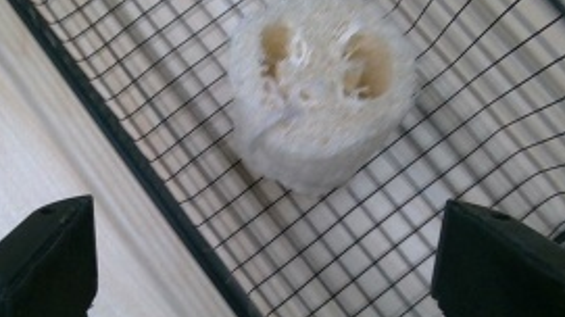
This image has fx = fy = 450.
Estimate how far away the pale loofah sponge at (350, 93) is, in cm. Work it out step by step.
True size ~ 5.6 cm
Edges: (236, 93), (413, 93)
Size in pixels = 413 - 236 = 177 px
Distance from the camera = focal length * true size / size in pixels = 450 * 5.6 / 177 = 14.2 cm
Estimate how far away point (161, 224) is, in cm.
22.1
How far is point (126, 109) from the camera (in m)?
0.228
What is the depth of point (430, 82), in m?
0.222
